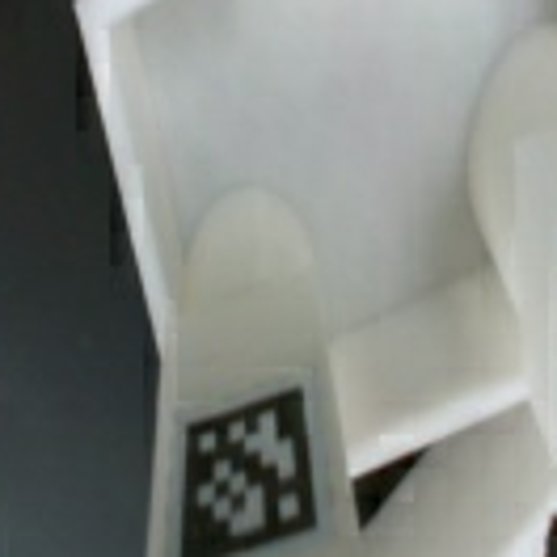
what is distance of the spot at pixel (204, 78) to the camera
14.3 centimeters.
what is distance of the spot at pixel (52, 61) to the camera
14.5 centimeters.
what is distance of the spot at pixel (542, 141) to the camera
12.6 centimeters.
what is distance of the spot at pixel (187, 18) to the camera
13.9 centimeters.
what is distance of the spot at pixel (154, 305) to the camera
12.8 centimeters.
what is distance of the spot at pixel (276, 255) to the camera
13.9 centimeters.
